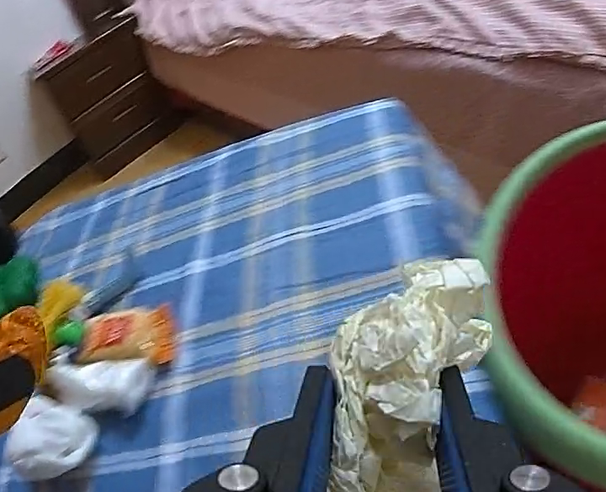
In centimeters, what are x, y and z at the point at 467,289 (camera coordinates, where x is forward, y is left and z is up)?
(12.1, -4.0, -1.1)

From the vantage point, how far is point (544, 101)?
64.3cm

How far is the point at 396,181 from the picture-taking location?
1.210 feet

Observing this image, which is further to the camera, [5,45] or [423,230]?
[5,45]

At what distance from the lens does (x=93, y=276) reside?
1.417 ft

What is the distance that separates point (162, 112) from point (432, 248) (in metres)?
1.86

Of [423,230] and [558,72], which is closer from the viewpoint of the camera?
[423,230]

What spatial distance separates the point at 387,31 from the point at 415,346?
843 millimetres

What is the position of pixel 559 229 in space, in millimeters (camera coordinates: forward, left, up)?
(310, -167, 11)

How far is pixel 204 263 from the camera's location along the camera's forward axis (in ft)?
1.26

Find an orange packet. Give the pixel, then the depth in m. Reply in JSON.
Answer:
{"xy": [125, 335], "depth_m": 0.323}

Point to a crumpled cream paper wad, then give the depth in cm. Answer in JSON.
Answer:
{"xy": [403, 382], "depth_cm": 10.6}

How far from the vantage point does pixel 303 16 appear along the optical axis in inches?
41.77

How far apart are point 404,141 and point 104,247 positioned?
0.28m

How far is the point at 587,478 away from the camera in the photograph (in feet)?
0.57

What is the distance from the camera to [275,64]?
1.16m

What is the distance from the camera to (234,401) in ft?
0.92

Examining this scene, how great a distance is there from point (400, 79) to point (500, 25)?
0.21 metres

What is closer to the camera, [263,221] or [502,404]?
[502,404]
